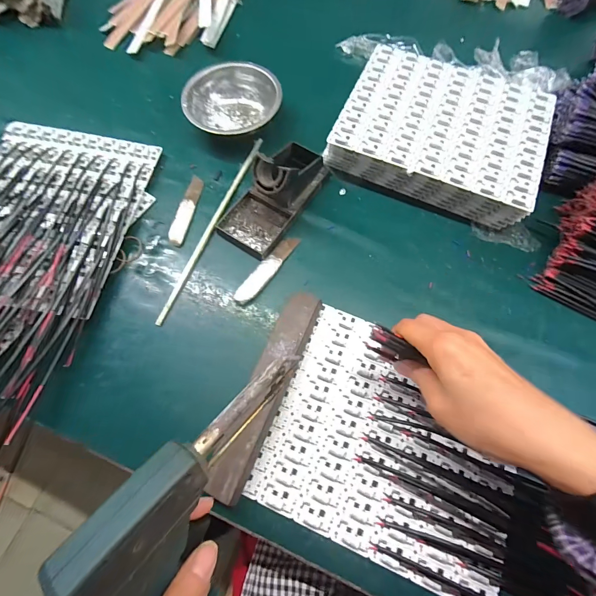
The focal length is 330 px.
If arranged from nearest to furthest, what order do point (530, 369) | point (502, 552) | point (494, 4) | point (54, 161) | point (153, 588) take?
1. point (153, 588)
2. point (502, 552)
3. point (530, 369)
4. point (54, 161)
5. point (494, 4)

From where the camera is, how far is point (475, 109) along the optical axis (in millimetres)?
406

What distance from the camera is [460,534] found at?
0.28 m

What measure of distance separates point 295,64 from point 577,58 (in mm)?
497

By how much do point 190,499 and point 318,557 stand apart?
0.523 ft

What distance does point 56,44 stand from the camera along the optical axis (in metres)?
0.53

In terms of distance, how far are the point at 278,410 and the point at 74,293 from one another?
0.24 m

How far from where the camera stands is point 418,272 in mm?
378

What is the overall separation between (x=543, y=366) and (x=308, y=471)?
0.27m

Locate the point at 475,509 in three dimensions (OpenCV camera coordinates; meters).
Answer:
(0.157, 0.187, 0.288)

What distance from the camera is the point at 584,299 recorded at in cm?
36.4

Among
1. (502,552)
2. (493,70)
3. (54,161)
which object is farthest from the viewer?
(493,70)

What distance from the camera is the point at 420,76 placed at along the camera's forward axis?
16.77 inches

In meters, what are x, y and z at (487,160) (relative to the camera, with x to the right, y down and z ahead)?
(0.221, -0.160, 0.379)

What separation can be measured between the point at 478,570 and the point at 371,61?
569 millimetres

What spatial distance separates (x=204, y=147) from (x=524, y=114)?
16.28 inches

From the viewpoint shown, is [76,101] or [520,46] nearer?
[76,101]

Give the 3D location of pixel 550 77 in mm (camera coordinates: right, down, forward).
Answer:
(332, -289, 428)

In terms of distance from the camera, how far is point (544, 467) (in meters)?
0.19

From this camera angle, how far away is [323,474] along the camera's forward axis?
29.7 cm

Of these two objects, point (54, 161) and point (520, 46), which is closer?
point (54, 161)

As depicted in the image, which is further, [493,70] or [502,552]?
[493,70]

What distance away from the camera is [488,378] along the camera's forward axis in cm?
20.9
